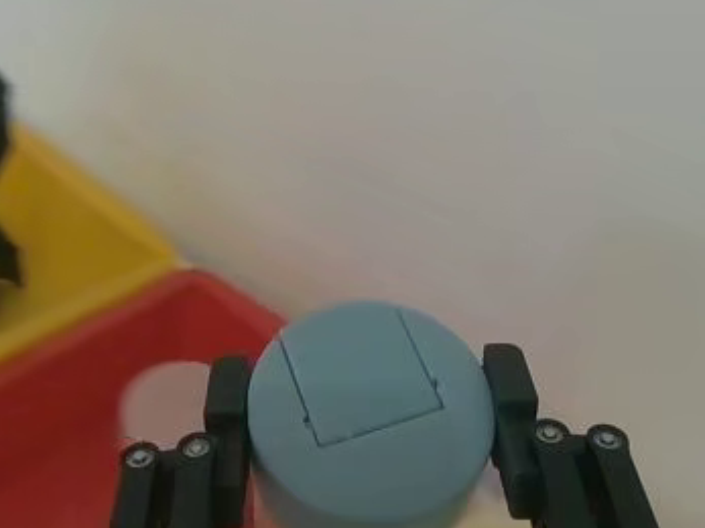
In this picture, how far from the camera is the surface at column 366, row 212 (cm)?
40.8 centimetres
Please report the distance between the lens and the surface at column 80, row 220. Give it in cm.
42.1 centimetres
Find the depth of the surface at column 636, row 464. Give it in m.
0.373 metres
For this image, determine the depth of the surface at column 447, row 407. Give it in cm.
15.6 centimetres
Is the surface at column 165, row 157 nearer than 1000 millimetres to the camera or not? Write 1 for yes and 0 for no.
1
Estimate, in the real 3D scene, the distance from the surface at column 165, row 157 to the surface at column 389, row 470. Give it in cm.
37.1 centimetres
